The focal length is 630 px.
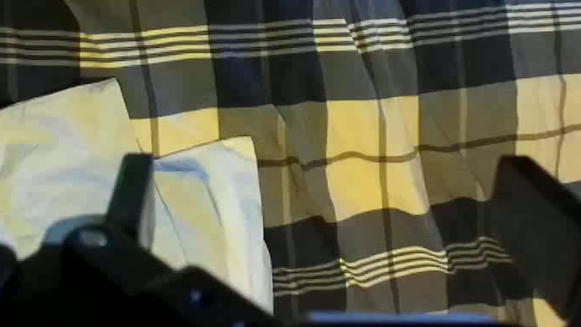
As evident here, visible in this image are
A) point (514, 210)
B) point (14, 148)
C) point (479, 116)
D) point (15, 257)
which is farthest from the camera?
point (479, 116)

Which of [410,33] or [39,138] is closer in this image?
[39,138]

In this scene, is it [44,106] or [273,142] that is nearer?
[44,106]

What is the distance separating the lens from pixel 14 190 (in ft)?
2.058

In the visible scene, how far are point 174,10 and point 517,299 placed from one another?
58.6 centimetres

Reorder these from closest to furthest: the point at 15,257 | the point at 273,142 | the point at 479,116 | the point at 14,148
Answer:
1. the point at 15,257
2. the point at 14,148
3. the point at 273,142
4. the point at 479,116

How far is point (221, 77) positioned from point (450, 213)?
13.86 inches

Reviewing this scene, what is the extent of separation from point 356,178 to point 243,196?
145 millimetres

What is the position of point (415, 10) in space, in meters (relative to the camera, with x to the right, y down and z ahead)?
(0.152, -0.189, 0.792)

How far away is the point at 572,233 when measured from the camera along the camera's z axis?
0.136 m

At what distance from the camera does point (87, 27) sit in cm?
66.3

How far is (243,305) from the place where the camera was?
91mm

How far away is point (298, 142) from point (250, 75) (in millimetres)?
99

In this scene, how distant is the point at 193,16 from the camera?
692 mm

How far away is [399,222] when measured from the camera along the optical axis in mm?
825

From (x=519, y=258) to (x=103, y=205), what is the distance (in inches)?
22.32

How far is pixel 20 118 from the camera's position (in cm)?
63.3

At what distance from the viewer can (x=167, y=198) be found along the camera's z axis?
0.701 m

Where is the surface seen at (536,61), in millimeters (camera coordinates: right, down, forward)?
(314, -134, 858)

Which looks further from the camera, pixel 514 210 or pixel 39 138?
pixel 39 138

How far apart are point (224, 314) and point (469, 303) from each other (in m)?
0.838

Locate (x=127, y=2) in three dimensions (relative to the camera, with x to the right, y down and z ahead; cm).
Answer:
(-18.1, -17.9, 67.1)

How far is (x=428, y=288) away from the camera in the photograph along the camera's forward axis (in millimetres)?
852
